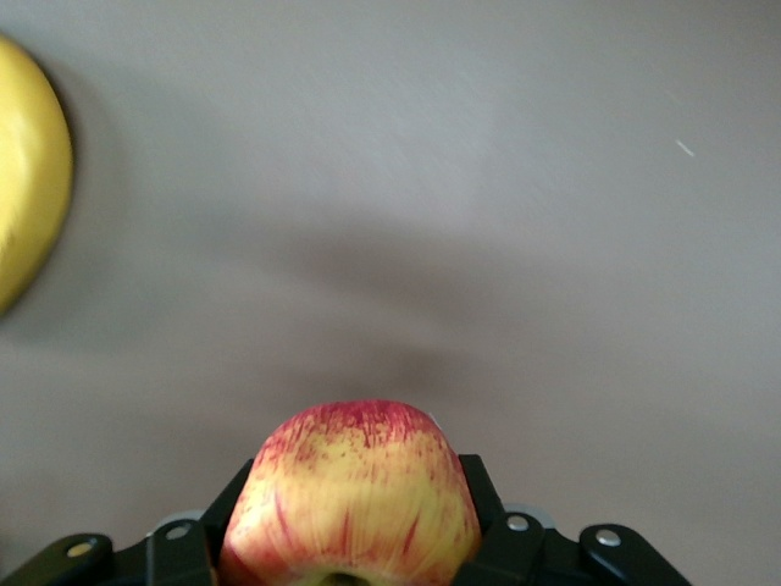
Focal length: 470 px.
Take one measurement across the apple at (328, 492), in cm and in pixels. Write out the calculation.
Physical size ~ 5.6 cm
Endpoints: (242, 492), (469, 492)
Size in pixels = 469 - 242 = 227 px
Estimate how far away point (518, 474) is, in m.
0.313
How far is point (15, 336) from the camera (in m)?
0.303
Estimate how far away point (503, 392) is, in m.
0.300
